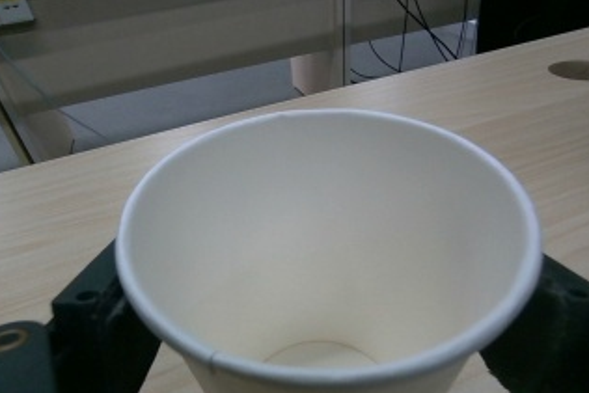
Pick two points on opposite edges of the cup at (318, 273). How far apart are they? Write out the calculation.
Physical size ≈ 6.0 cm
Endpoints: (118, 273), (539, 273)
Size in the image = 539 - 118 = 421 px
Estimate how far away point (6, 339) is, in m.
0.059
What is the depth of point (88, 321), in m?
0.062
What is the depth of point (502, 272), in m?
0.063
